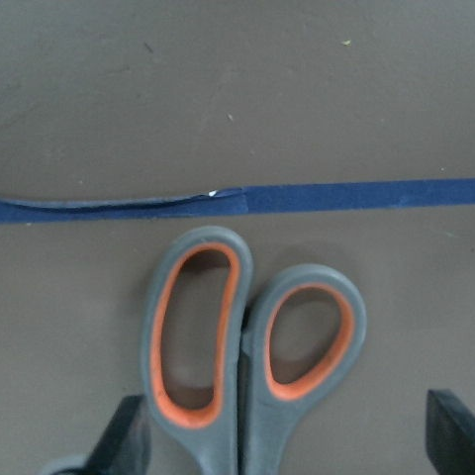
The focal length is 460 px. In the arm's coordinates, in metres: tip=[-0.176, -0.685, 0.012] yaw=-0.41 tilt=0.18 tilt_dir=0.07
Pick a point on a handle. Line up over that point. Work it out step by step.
Handle: at (275, 405)
Where the gripper would land: (282, 399)
Gap right in the image: about -0.003 m
Gap up in the image: about -0.001 m
Image right, in the arm's axes = (cos(yaw), sin(yaw)) = (cos(-0.41), sin(-0.41)) = (0.917, -0.399)
Image up, in the arm's axes = (-sin(yaw), cos(yaw)) = (0.399, 0.917)
Move = gap right * image right + gap up * image up = -0.003 * (0.917, -0.399) + (-0.001) * (0.399, 0.917) = (-0.003, 0.000) m
New position = tip + move = (-0.176, -0.685) + (-0.003, 0.000) = (-0.179, -0.685) m
Distance to move = sqrt((-0.003)^2 + 0.000^2) = 0.003 m
Lined up already (within 0.02 m)? 0.003 < 0.02, so yes
